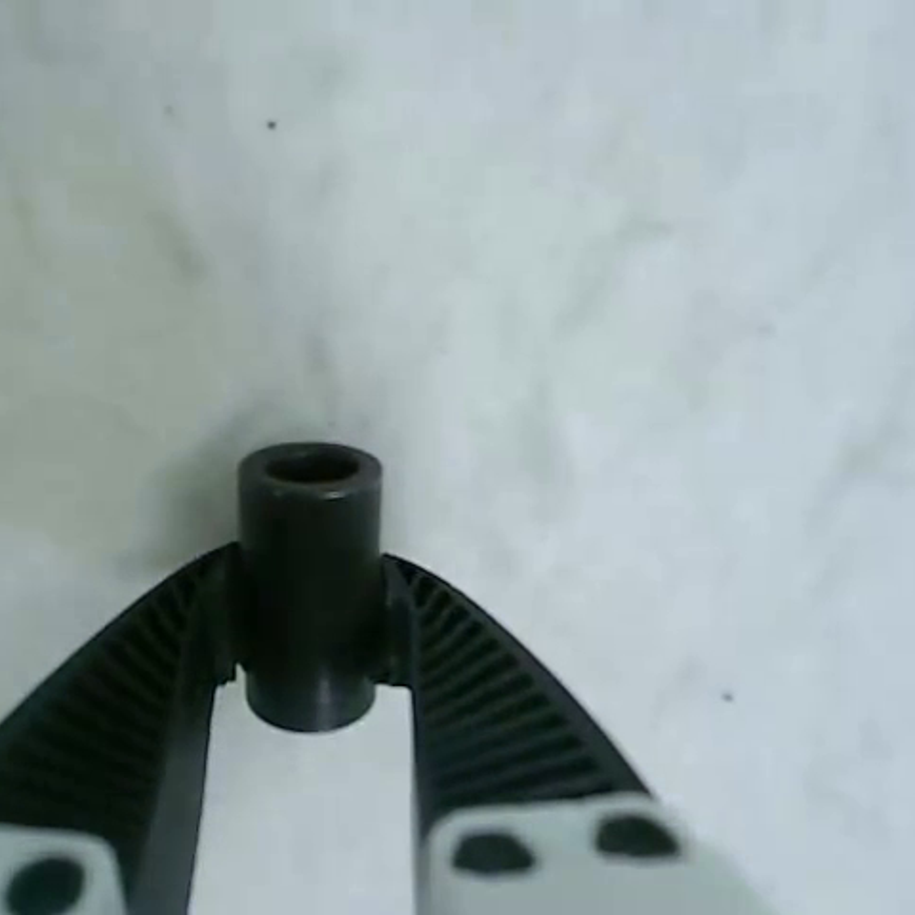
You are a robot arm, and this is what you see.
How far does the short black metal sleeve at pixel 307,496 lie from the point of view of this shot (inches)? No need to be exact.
It's about 5 in away.
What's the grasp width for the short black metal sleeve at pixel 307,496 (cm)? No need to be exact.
It measures about 2 cm.
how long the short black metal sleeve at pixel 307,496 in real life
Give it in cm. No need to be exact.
That's around 4 cm.
